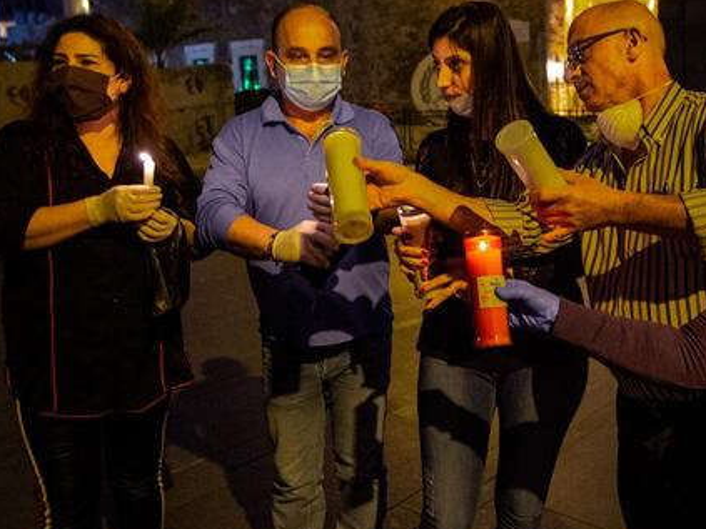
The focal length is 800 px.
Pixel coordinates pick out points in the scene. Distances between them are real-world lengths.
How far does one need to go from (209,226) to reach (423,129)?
2222 cm

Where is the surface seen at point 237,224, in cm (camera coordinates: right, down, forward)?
(-35, -13, 253)

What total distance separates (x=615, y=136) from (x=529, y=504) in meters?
1.14

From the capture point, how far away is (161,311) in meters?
2.69

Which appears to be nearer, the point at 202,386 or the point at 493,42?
the point at 493,42

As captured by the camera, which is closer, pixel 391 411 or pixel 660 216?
pixel 660 216

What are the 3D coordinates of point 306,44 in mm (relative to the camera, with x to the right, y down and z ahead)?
(-156, -760, 2761)

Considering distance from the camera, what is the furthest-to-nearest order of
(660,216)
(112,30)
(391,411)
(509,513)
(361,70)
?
(361,70) > (391,411) > (112,30) > (509,513) > (660,216)

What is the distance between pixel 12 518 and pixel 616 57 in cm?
345

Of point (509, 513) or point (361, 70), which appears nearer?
point (509, 513)

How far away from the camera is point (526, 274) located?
235 centimetres

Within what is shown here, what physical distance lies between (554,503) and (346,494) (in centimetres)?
125

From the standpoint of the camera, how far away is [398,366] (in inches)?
228

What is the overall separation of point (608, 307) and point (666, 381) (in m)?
0.34

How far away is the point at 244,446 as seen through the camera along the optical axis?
459cm

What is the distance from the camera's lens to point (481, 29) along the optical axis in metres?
2.45

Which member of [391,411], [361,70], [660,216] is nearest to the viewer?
[660,216]

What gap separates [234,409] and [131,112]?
8.74 ft

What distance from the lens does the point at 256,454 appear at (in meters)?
4.47

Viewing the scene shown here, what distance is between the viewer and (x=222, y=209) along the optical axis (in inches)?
103

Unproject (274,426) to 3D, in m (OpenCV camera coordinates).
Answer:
(-0.26, 0.56, 2.88)

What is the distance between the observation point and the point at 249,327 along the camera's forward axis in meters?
6.98

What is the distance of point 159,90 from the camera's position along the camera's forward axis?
299cm
